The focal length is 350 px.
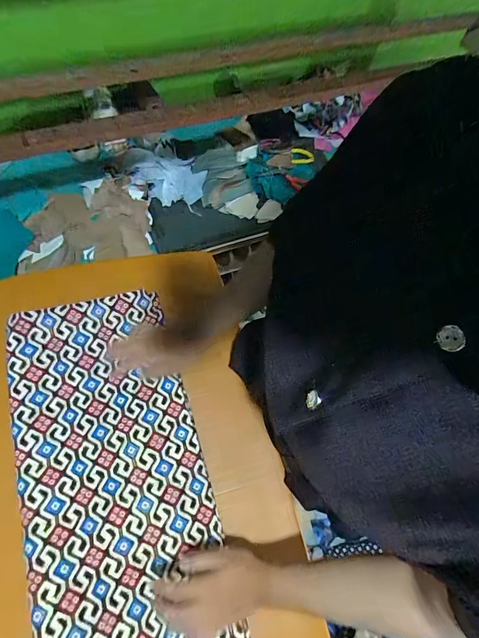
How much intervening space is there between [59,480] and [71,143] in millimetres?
556

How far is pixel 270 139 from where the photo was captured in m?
0.95

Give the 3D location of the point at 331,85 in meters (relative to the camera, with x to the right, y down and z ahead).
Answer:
(0.184, -0.467, 0.699)

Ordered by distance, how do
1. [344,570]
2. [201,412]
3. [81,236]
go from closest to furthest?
[344,570] < [201,412] < [81,236]

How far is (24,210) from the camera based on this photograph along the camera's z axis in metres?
0.81

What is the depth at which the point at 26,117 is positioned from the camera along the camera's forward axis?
80.2 centimetres

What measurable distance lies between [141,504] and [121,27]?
0.93m

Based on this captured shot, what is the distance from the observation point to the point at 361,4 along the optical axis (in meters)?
0.84

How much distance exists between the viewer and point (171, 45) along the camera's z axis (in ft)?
2.98

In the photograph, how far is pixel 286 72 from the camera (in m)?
0.92

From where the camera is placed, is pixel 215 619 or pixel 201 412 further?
pixel 201 412

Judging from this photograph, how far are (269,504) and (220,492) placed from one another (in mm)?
85

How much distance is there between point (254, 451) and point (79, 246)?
0.59 metres

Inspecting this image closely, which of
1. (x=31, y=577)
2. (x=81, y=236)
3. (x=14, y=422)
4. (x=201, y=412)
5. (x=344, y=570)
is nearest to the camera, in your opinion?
(x=344, y=570)

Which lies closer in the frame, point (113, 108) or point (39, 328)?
point (39, 328)

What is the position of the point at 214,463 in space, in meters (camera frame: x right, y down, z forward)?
(-0.045, 0.255, 0.617)

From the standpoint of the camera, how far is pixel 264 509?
576 millimetres

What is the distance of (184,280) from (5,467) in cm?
42.8

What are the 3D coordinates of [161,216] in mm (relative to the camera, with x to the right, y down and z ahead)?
(-187, -247, 844)

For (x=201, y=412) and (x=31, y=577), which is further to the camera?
(x=201, y=412)

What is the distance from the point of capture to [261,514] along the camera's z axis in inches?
22.40

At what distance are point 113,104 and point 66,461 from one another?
0.77 meters

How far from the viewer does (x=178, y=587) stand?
428mm
